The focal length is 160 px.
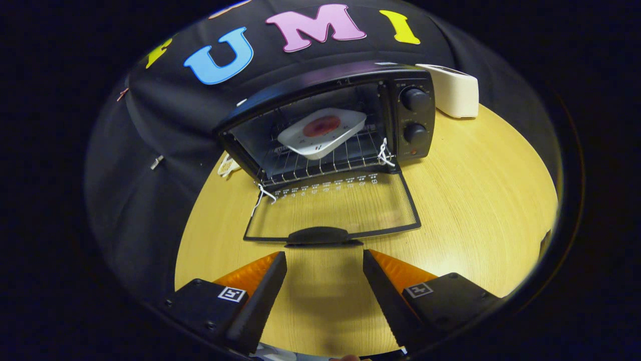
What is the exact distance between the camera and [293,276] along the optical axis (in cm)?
21.5

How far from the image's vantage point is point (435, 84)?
285mm

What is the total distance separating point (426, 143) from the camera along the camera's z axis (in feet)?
0.71

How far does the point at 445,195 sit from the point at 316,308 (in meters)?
0.28

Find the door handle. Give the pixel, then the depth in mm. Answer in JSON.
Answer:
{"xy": [317, 234], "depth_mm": 206}

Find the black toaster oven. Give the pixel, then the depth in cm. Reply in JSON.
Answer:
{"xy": [330, 120], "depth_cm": 29.0}

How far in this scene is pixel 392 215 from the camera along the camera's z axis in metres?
0.23

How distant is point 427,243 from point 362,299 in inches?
4.82

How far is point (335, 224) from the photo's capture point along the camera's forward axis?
0.25 meters

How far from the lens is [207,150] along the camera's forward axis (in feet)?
2.15

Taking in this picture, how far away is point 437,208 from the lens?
20.9cm

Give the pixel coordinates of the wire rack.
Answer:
(320, 163)

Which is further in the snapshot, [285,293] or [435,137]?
[435,137]

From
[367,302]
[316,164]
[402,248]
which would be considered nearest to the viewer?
[367,302]

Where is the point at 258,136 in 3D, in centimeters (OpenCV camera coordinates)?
(-13.5, -11.7, 30.0)

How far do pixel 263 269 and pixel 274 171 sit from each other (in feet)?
0.75

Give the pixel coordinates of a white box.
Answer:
[453, 90]

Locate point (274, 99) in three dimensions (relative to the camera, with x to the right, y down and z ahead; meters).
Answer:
(-0.065, -0.128, 0.174)

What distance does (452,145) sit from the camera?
0.27 m

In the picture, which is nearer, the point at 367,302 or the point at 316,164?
the point at 367,302

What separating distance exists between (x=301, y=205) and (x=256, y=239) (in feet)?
0.36

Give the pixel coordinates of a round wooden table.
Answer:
(476, 200)
